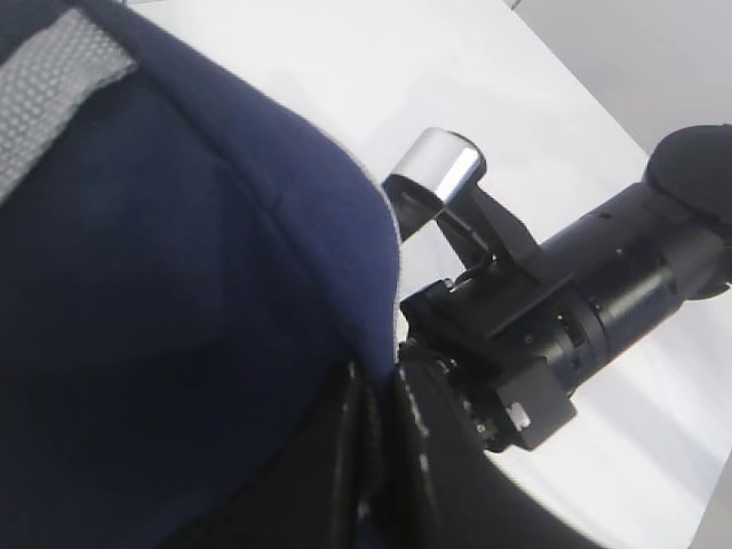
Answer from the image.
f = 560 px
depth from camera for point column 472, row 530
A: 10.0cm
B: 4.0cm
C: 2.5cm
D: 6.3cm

D: 6.3cm

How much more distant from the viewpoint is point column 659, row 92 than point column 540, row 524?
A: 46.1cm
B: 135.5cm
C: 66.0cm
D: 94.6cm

C: 66.0cm

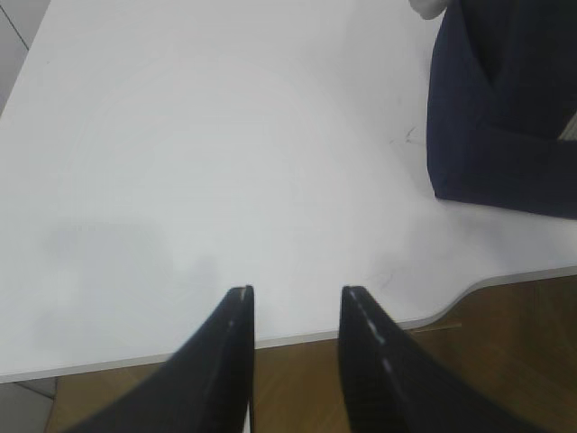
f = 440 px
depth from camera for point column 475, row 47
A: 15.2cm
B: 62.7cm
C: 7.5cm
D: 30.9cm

D: 30.9cm

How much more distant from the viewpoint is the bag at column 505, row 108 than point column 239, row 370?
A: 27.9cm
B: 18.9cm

B: 18.9cm

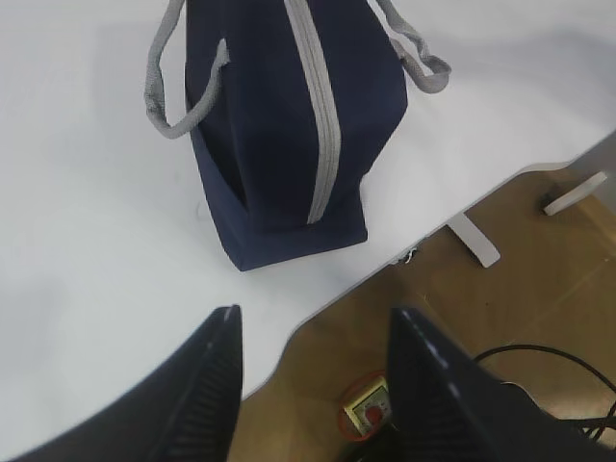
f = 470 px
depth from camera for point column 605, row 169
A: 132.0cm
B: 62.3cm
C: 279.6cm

A: 132.0cm

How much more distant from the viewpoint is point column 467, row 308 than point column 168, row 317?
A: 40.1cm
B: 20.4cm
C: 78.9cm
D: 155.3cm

C: 78.9cm

